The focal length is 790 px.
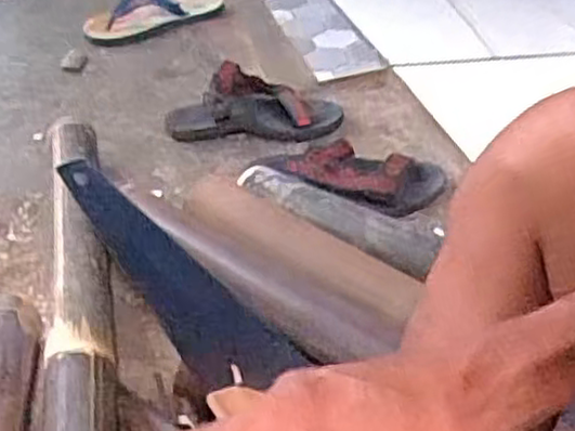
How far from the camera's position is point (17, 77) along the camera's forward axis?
128.2 cm

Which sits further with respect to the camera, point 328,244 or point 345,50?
point 345,50

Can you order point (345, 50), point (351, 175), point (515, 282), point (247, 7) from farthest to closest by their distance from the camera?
point (247, 7)
point (345, 50)
point (351, 175)
point (515, 282)

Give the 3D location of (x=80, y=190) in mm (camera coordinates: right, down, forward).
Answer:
(-222, -27, 847)

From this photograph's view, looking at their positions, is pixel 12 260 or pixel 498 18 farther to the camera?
pixel 498 18

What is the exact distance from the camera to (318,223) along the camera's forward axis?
35.34 inches

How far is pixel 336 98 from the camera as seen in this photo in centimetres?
123.2

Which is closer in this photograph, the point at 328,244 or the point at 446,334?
the point at 446,334

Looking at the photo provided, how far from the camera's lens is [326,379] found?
0.994ft

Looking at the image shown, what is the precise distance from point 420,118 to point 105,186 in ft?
1.78

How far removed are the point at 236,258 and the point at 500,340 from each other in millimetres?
535

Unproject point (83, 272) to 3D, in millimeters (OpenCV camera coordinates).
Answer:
(-209, 58, 804)

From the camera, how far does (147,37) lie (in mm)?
1397

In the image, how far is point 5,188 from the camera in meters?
1.03

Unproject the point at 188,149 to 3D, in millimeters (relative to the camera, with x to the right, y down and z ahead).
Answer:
(-142, -94, 1142)

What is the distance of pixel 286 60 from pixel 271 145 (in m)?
0.25

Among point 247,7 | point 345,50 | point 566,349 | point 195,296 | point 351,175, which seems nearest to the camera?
point 566,349

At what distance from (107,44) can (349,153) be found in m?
0.54

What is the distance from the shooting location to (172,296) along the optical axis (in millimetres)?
780

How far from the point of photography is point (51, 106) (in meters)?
1.21

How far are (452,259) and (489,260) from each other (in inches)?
1.00

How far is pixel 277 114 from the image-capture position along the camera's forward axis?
117.4 centimetres

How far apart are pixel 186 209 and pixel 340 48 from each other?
54.3 cm
